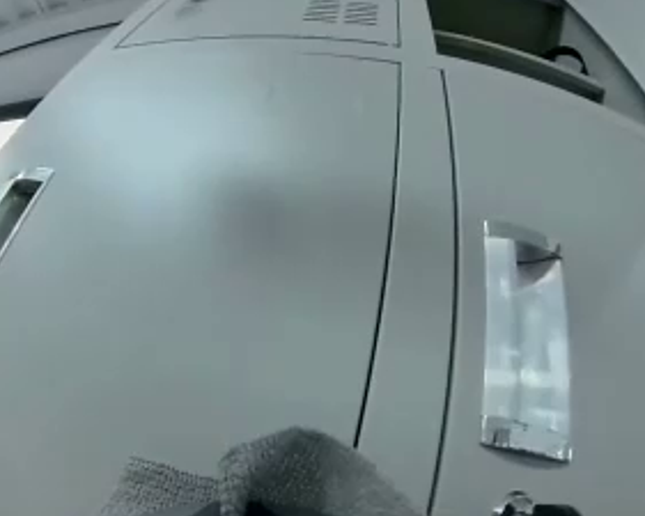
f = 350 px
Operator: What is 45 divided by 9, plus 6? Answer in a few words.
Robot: It is 11
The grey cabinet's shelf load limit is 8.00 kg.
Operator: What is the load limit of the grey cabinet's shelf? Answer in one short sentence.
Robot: The shelf's load limit is 8.00 kg.
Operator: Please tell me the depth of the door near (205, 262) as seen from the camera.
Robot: ~15.0 centimetres
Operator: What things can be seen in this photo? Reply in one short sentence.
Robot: There are grey cabinet doors with vent slots, shiny recessed handles, a grey textured cloth and an open compartment at the top.
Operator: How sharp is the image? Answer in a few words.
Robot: Somewhat soft and blurry
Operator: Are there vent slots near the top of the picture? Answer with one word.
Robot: Yes
